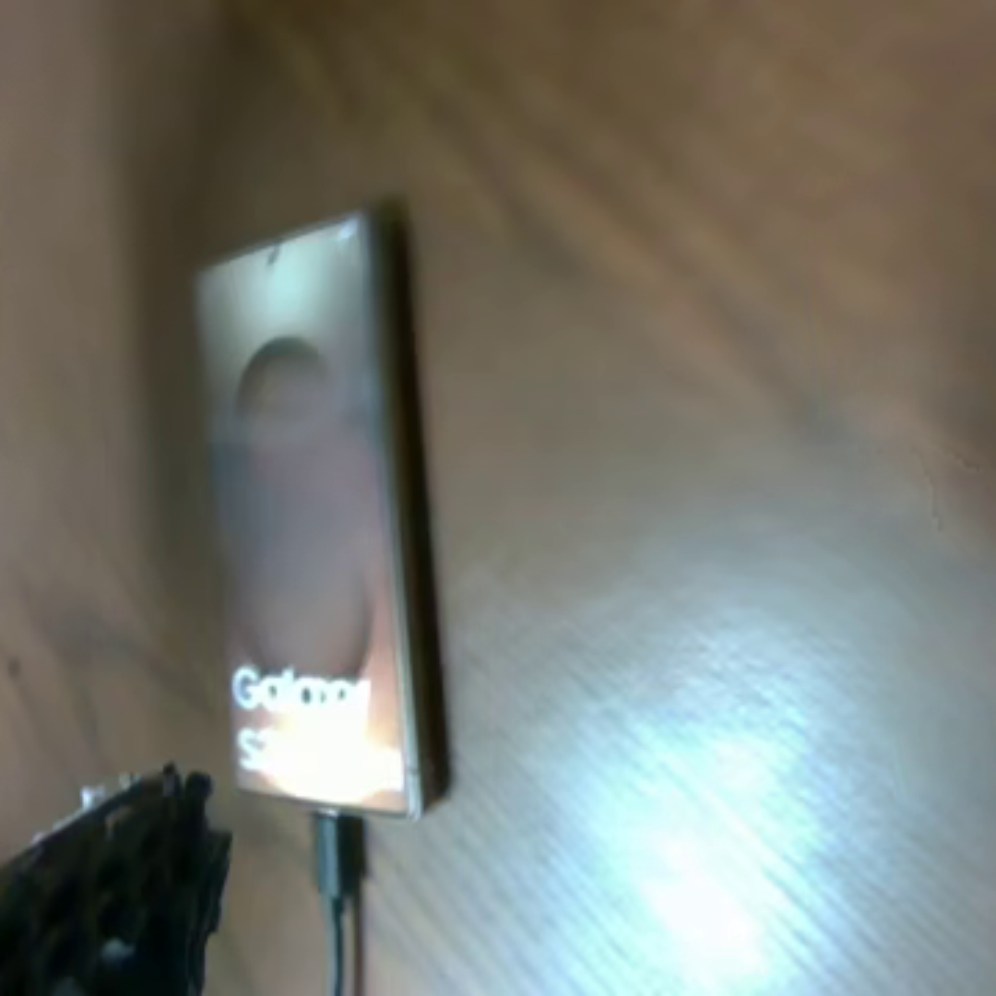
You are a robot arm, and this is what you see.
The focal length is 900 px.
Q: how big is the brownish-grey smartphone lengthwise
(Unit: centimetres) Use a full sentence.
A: End to end, the brownish-grey smartphone spans about 16.1 cm.
